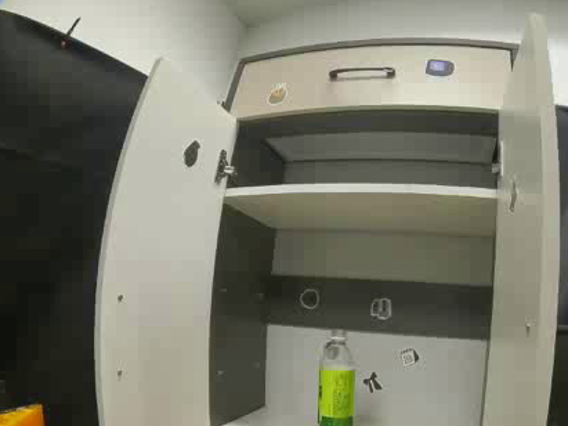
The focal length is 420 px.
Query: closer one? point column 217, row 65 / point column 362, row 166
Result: Point column 217, row 65
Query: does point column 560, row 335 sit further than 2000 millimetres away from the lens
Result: No
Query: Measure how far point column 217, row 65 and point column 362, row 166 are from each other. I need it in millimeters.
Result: 410 millimetres
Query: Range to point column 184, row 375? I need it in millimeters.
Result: 575 millimetres
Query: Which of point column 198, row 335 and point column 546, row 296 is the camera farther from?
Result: Point column 198, row 335
